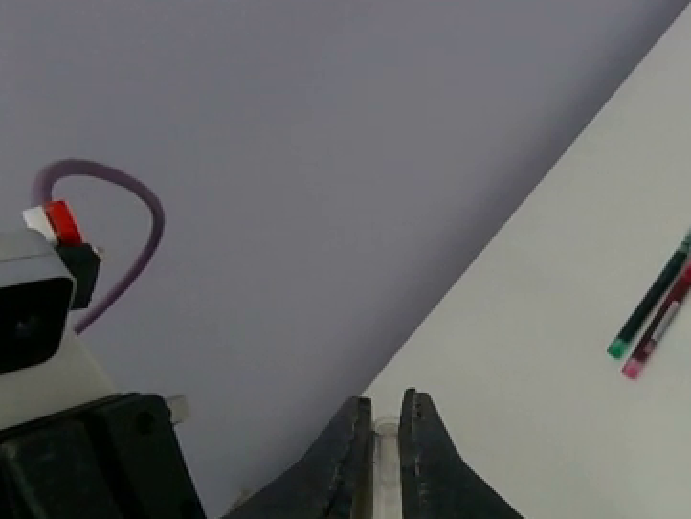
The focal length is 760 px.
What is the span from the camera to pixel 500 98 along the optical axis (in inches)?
27.67

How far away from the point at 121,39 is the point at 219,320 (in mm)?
249

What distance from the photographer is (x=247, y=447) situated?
746mm

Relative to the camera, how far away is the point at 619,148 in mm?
637

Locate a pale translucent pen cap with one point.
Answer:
[387, 458]

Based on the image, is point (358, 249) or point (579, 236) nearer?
point (579, 236)

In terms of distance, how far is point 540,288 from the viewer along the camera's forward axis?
0.598 m

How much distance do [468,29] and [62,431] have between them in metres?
0.550

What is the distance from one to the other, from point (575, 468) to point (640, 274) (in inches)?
5.93

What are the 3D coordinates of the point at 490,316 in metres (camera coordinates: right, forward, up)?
(0.122, 0.626, -0.048)

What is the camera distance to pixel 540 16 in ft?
2.260

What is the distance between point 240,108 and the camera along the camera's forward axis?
651 millimetres

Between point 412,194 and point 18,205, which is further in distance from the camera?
point 412,194

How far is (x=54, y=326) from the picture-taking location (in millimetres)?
240

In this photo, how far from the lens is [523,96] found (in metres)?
0.707

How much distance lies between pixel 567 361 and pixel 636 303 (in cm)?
6.2

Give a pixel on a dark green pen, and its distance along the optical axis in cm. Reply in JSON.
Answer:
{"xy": [655, 293], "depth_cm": 49.3}

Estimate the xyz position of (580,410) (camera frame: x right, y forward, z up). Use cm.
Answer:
(15.6, 48.3, -10.0)

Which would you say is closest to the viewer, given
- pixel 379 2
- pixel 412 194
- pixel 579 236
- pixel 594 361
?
pixel 594 361
